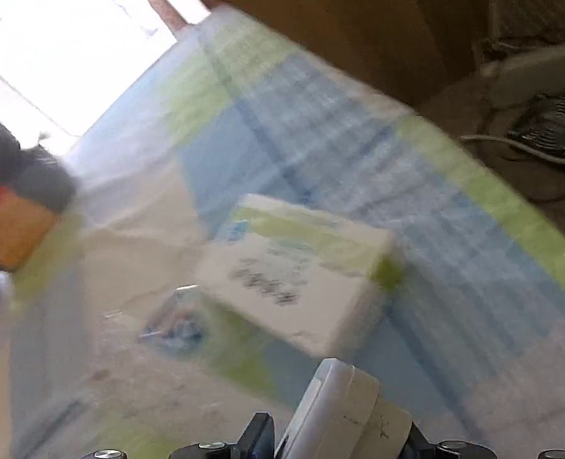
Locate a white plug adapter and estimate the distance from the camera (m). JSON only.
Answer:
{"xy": [333, 456], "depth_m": 0.099}

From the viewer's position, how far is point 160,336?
0.282 metres

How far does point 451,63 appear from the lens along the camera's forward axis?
0.864 metres

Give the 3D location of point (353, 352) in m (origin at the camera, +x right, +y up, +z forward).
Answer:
(0.036, -0.063, 0.234)

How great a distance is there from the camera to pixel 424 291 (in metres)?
0.236

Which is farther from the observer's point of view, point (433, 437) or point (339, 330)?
point (339, 330)

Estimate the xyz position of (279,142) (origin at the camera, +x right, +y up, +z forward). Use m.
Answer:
(-0.003, 0.070, 0.375)

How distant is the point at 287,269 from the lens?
264 mm

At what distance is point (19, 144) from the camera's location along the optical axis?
0.491m

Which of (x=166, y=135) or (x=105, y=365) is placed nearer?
(x=105, y=365)

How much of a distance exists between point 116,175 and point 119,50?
131.6 centimetres

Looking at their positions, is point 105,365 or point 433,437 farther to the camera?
point 105,365

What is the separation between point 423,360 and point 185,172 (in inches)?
11.39

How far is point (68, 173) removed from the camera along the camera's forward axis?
0.566 meters

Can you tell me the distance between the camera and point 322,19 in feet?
2.396

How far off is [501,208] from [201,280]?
0.187 metres

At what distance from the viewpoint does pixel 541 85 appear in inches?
24.79

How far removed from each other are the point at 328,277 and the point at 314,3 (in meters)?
0.609
